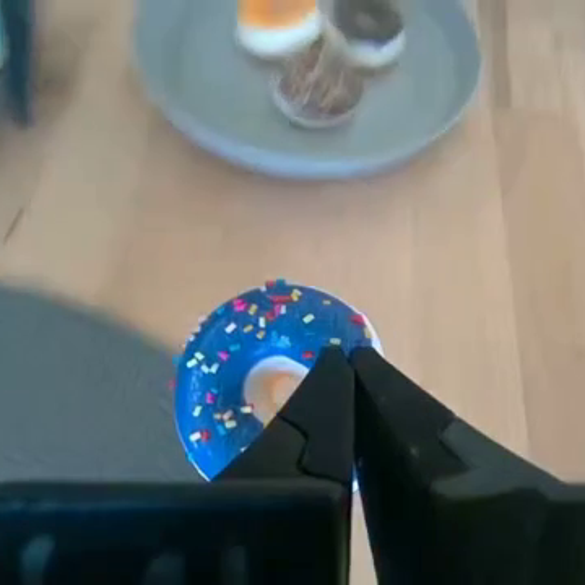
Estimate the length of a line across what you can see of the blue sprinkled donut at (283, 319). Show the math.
Real size ≈ 4.5 cm
Opposite edges: (176, 424), (335, 298)
Size in pixels = √((335 − 176)² + (424 − 298)²) = 203 px
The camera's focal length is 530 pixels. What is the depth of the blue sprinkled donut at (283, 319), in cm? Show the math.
Distance = focal length × real size ÷ size in pixels = 530 × 4.5 ÷ 203 = 11.7 cm
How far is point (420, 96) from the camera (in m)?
0.286
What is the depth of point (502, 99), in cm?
30.1
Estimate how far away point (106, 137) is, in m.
0.263
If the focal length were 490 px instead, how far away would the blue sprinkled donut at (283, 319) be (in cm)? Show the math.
Distance = focal length × real size ÷ size in pixels = 490 × 4.5 ÷ 203 = 10.9 cm
